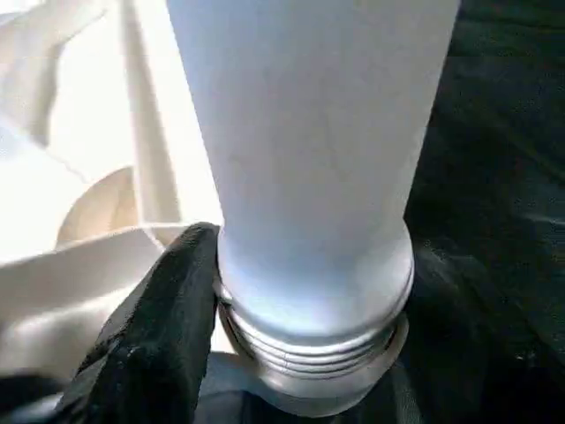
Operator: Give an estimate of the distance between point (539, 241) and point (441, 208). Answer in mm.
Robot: 43 millimetres
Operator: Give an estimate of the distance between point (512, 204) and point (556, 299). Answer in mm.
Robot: 52 millimetres
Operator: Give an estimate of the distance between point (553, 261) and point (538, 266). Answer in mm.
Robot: 7 millimetres
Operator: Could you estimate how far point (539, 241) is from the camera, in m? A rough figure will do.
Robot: 0.15 metres
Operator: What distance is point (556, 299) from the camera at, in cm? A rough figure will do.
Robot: 14 centimetres
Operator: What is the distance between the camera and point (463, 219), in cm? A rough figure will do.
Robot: 17 centimetres
